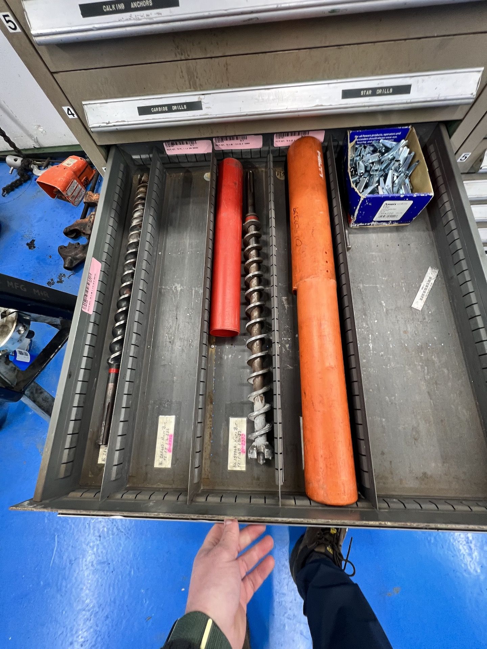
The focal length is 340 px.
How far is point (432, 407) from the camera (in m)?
0.556
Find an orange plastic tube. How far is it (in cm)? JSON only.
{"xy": [319, 332], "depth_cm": 53.3}
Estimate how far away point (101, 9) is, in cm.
45.1
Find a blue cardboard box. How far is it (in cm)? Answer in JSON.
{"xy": [388, 201], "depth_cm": 58.6}
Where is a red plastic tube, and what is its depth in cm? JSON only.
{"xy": [227, 251], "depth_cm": 61.9}
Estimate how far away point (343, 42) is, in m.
0.477
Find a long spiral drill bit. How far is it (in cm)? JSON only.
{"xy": [256, 330], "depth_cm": 59.7}
